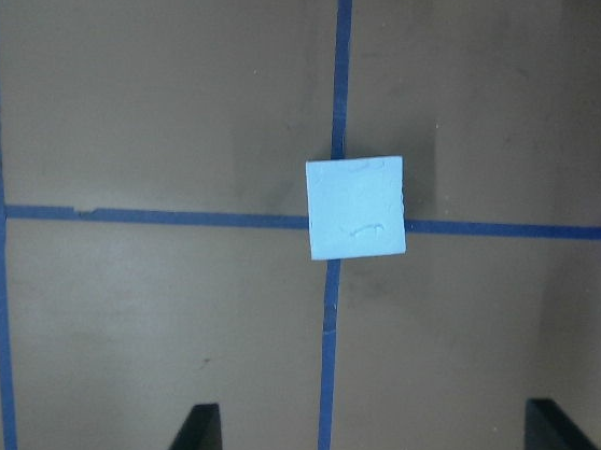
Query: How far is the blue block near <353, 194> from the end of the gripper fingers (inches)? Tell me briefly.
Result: Right now, the blue block near <353, 194> is 7 inches from the gripper tips.
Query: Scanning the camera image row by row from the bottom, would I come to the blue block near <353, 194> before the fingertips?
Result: No.
